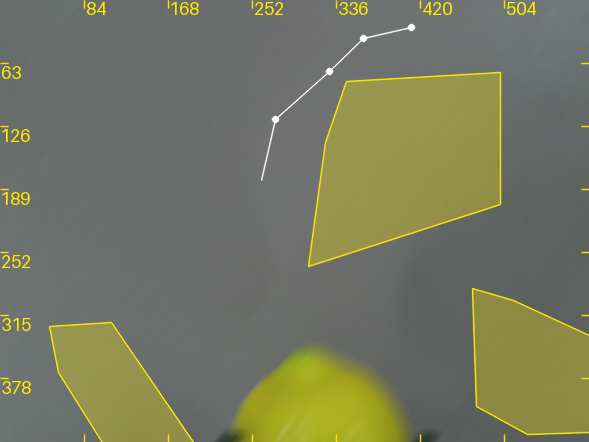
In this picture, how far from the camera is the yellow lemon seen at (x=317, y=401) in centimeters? 14.8 centimetres
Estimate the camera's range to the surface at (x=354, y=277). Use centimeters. 26.1 centimetres
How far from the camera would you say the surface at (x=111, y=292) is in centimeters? 25.7 centimetres
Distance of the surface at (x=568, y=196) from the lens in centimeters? 26.2 centimetres
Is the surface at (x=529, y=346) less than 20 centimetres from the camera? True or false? False
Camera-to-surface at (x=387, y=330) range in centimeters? 26.3 centimetres
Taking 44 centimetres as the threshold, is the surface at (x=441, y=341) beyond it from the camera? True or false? False
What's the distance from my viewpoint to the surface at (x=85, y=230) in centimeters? 25.4 centimetres
